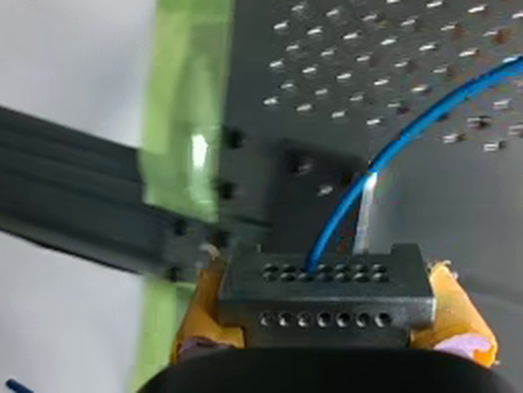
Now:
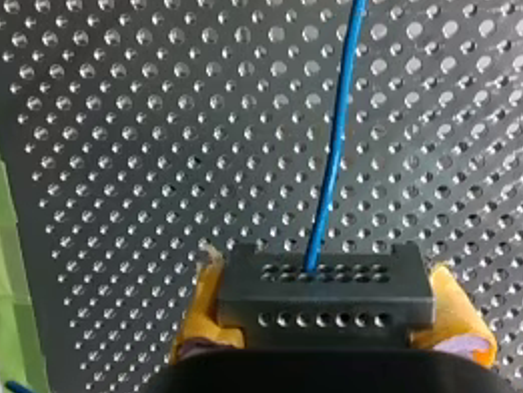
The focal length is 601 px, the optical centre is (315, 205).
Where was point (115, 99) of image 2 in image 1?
out of view
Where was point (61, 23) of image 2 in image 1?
out of view
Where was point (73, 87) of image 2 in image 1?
out of view
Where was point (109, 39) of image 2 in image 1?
out of view
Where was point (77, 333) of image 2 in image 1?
out of view
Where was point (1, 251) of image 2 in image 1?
out of view
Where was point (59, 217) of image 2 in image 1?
out of view
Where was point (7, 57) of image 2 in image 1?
out of view
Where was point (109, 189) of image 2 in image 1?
out of view
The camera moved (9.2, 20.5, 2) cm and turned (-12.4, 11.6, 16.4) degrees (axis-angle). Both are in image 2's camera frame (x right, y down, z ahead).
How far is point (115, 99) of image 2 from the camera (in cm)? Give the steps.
Same point in image 1: out of view, so can't triangulate
Depth: about 38.0 cm
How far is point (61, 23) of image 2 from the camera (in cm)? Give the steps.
Same point in image 1: out of view, so can't triangulate
Depth: about 36.7 cm
